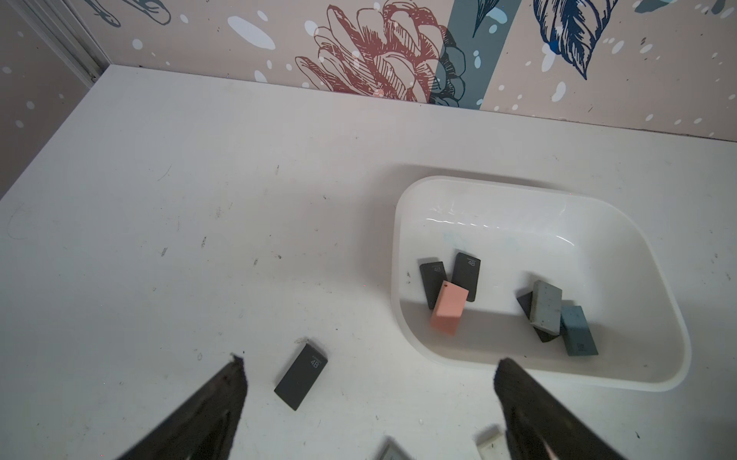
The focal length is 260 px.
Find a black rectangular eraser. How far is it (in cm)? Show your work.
Position in the image: (301, 376)
Opposite edges: (289, 368), (312, 384)
Size in the image = sqrt((312 - 289)^2 + (384 - 368)^2) = 28 px
True size ≈ 2.5 cm
Depth = focal length * true size / size in the image = 260 * 2.5 / 28 = 23.2 cm
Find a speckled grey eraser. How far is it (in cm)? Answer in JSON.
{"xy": [546, 305], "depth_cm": 25.8}
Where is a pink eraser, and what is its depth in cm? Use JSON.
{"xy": [450, 311], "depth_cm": 25.1}
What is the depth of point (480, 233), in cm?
30.8
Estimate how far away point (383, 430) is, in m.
0.224
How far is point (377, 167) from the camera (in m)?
0.346
